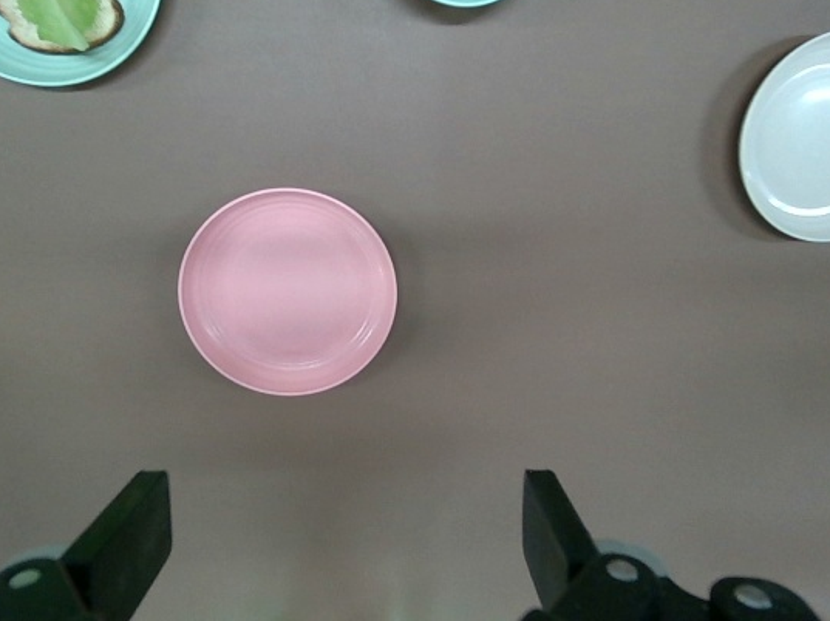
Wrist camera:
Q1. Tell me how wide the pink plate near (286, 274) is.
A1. The estimated width of the pink plate near (286, 274) is 19.7 centimeters.

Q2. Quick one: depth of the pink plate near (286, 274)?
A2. The pink plate near (286, 274) has a depth from the camera of 56.5 centimeters.

